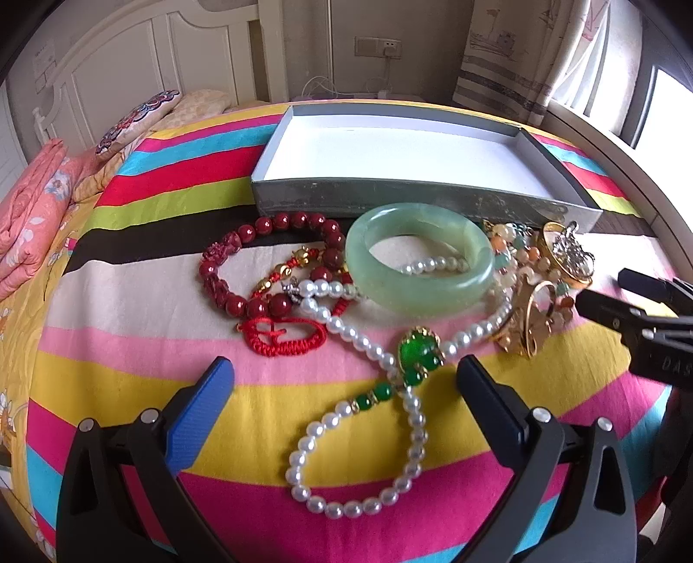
The estimated depth of pixel (168, 143) from the camera is 290 millimetres.
The estimated distance from pixel (160, 179) to pixel (442, 175) is 288 millimetres.
The distance between the lens and pixel (308, 408) is 105 millimetres.
The distance from the camera to pixel (233, 250) is 152 millimetres.
Pixel (130, 344) appears at a camera distance of 118 millimetres.
Pixel (442, 175) lies at roughly 205 millimetres from the camera.
The straight-line distance between pixel (308, 408) and pixel (130, 344) is 114 millimetres.
